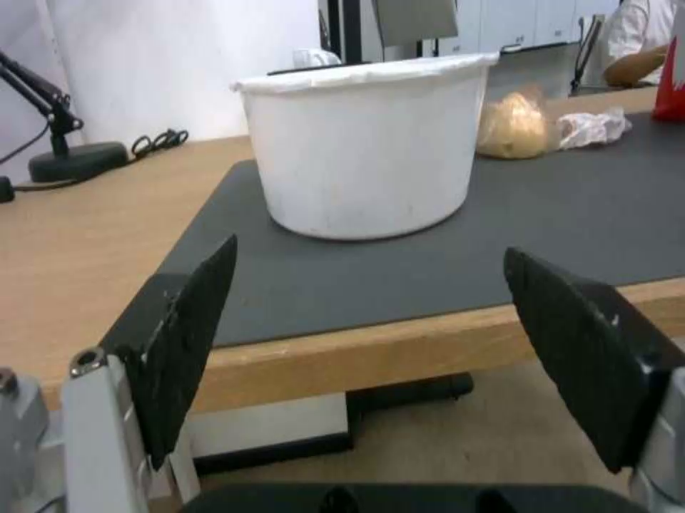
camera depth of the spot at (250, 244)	275mm
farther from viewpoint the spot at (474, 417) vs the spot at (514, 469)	the spot at (474, 417)
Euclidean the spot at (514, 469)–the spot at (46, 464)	1157mm
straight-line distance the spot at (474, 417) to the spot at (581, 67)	1880mm
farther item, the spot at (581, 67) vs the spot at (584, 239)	the spot at (581, 67)
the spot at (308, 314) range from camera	196mm
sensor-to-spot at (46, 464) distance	69mm
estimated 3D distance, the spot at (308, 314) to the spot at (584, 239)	193mm
